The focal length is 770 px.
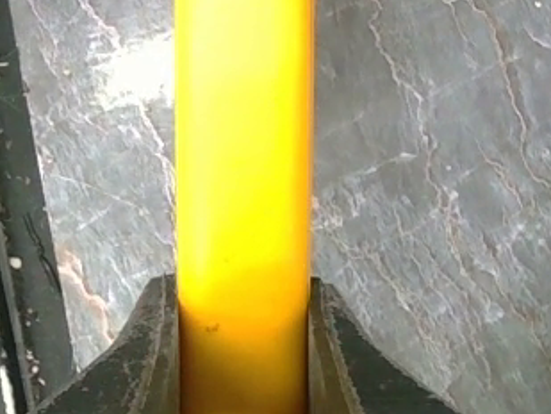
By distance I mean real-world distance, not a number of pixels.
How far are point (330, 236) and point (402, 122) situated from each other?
0.04 m

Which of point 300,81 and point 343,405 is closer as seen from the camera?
point 343,405

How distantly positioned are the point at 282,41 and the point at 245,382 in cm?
5.5

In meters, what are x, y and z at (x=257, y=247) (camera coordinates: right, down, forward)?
(-0.003, 0.006, 0.122)

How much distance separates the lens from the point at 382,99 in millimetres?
257

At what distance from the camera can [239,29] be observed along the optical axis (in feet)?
0.39

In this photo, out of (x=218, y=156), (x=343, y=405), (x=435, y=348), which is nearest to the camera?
(x=343, y=405)

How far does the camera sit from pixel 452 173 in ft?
0.84

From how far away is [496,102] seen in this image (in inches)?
10.10

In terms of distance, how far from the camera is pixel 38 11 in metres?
0.26

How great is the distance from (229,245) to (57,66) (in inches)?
6.26

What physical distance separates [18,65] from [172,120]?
56mm

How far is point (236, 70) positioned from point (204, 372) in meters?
0.05

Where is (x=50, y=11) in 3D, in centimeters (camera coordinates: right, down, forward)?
(-7.6, -6.6, 25.7)

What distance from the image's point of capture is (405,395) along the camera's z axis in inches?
3.59

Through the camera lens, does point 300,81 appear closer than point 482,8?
Yes

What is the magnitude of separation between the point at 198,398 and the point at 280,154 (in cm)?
4.2

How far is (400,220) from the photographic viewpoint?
25.6 centimetres

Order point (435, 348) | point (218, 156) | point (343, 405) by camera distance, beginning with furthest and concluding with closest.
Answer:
point (435, 348)
point (218, 156)
point (343, 405)

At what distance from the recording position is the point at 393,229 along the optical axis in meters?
0.26

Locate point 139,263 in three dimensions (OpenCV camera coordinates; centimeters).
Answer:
(-4.5, 1.9, 25.6)

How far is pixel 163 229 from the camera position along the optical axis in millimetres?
256

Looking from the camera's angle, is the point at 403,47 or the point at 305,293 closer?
the point at 305,293
